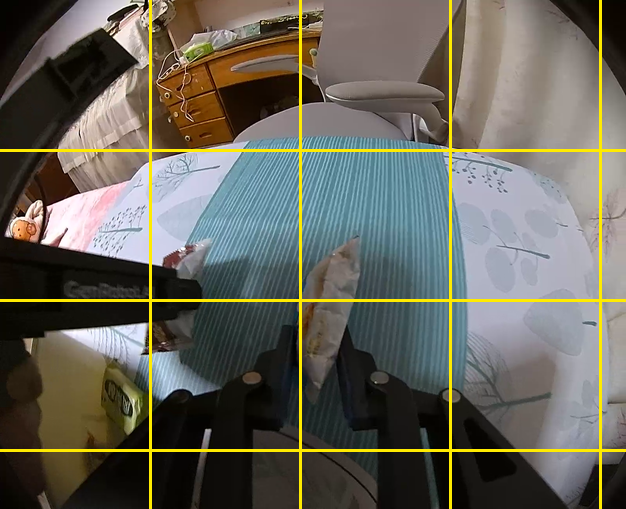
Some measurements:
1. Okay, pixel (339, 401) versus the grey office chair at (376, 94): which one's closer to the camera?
Pixel (339, 401).
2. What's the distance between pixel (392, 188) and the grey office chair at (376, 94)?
17.2 cm.
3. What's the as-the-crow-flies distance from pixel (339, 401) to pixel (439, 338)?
7.2 cm.
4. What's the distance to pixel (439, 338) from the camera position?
13.1 cm.
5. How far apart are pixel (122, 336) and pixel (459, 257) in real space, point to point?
28.9 cm.
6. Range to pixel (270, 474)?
10.3 cm.
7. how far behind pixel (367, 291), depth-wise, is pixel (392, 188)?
4.1 cm.
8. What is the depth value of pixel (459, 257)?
15.4 cm.
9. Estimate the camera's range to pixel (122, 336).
16.0 cm.
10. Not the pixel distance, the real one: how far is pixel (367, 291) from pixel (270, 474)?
13.4 cm.
